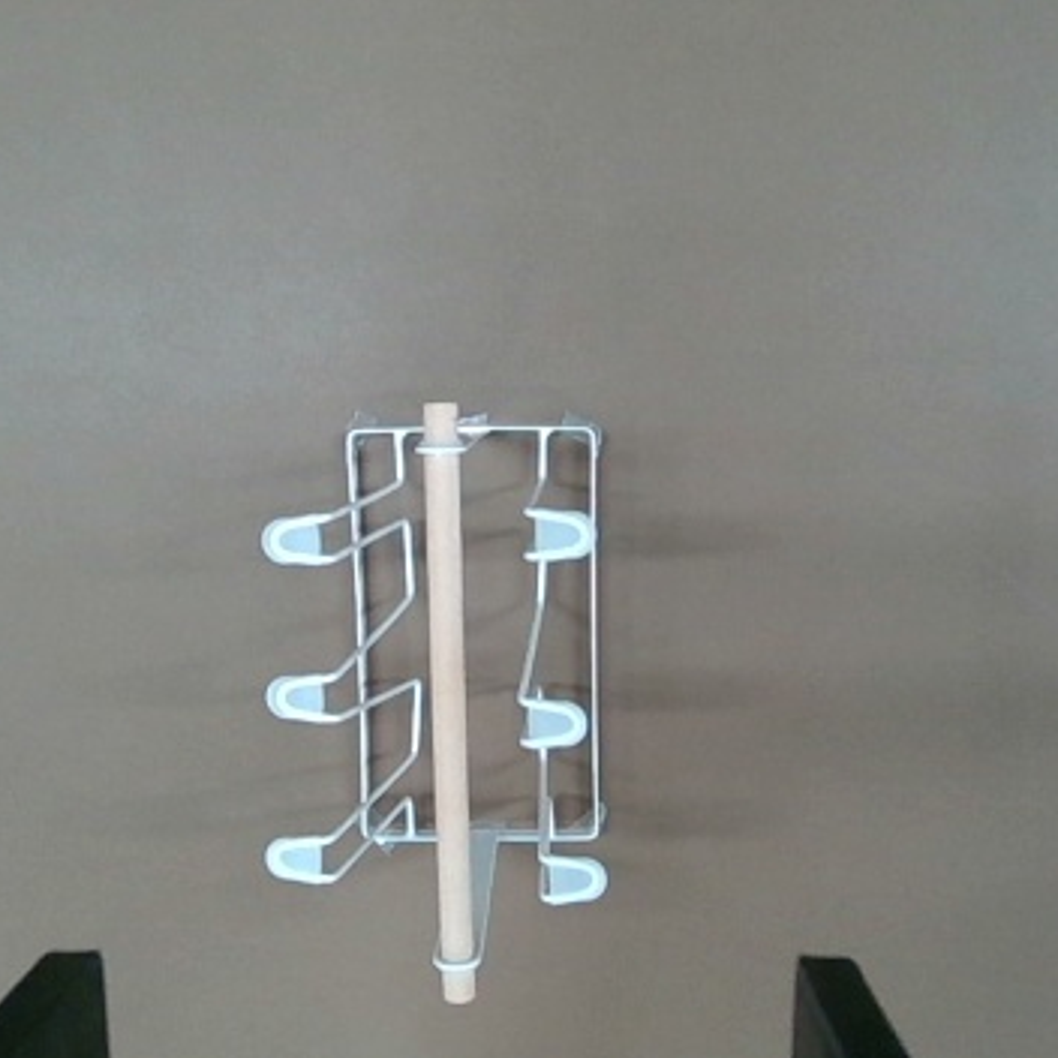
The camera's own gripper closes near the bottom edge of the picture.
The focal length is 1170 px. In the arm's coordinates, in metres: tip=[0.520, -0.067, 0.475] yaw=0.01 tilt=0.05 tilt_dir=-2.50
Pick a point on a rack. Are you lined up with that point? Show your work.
Rack: at (554, 722)
Where the gripper would land: (539, 602)
Error right in the picture ≈ 0.010 m
Error up in the picture ≈ -0.032 m
Picture right, in the arm's axes = (cos(yaw), sin(yaw)) = (cos(0.01), sin(0.01)) = (1.000, 0.010)
Picture up, in the arm's axes = (-sin(yaw), cos(yaw)) = (-0.010, 1.000)
Move = error right · picture right + error up · picture up = 0.010 · (1.000, 0.010) + (-0.032) · (-0.010, 1.000) = (0.010, -0.032) m
Goal = tip + move = (0.520, -0.067) + (0.010, -0.032) = (0.530, -0.099) m
Distance to move = √(0.010² + (-0.032)²) = 0.034 m
Lined up (within 0.02 m)? 0.034 ≥ 0.02, so no
